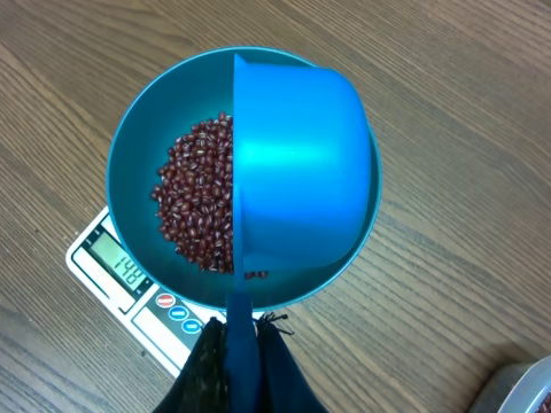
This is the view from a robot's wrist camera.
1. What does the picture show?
A gripper holds a blue scoop tipped on its side over a teal bowl of dark red beans, which sits on a white digital scale on a wooden table.
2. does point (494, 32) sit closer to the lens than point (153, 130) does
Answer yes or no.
no
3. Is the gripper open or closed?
The gripper looks closed on the handle of the blue scoop.
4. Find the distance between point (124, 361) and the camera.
approximately 296 mm
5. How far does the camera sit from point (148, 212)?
approximately 260 mm
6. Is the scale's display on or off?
On, showing digits
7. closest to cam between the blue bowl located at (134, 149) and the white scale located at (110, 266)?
the blue bowl
